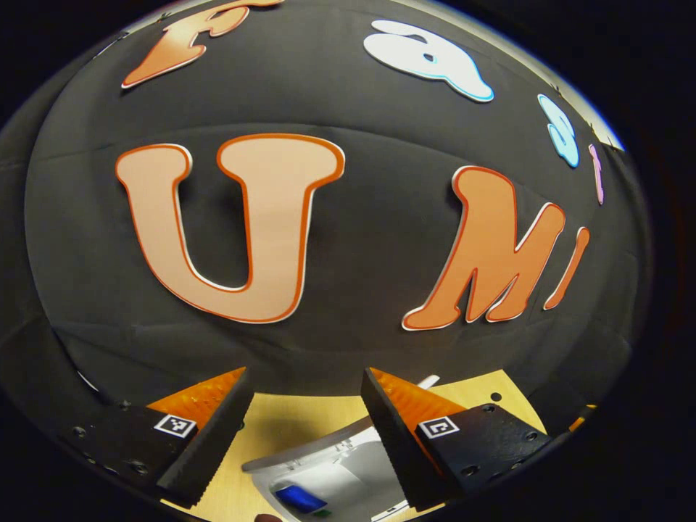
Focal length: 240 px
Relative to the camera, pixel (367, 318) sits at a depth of 366mm.
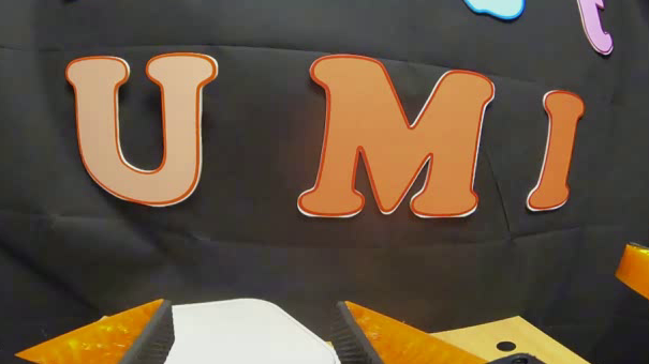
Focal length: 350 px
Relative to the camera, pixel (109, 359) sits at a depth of 82mm.
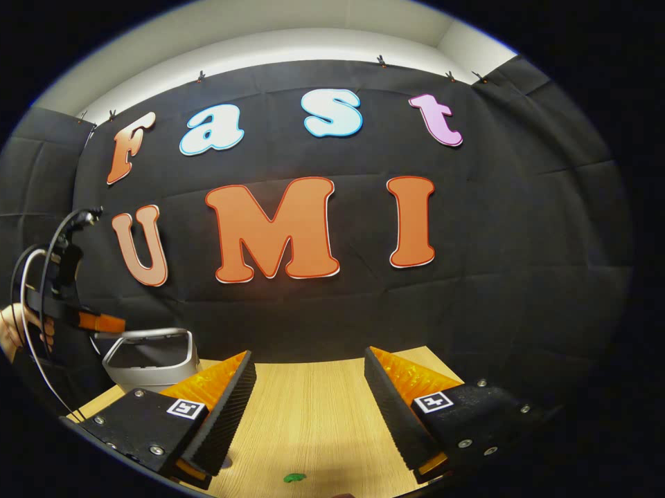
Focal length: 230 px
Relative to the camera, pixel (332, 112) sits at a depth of 640mm.
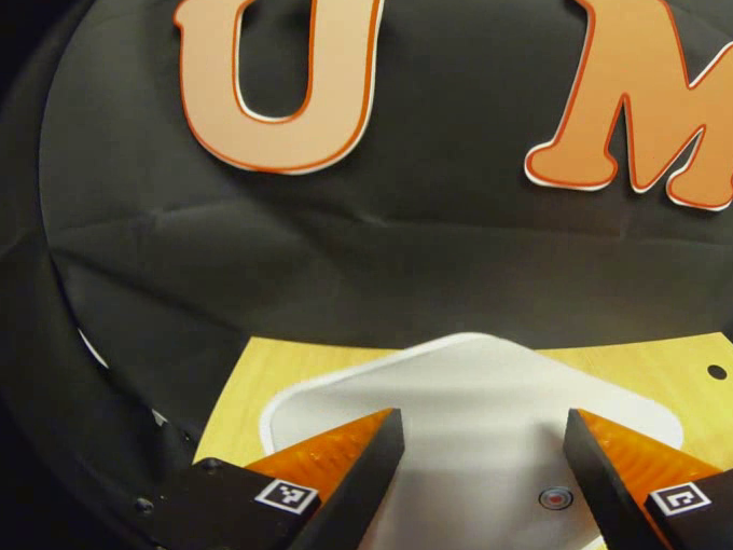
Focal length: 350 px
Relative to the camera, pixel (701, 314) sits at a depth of 459mm.
